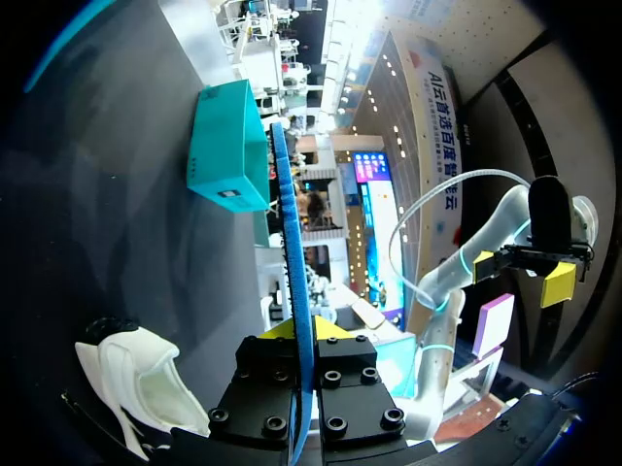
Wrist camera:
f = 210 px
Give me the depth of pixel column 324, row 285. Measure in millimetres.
2851 mm.
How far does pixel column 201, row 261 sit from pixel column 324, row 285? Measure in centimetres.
252.7 cm.
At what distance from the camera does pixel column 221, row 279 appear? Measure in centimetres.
55.3 cm.
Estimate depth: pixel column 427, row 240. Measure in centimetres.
521.7 cm.
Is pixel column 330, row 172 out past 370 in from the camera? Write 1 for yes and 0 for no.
0
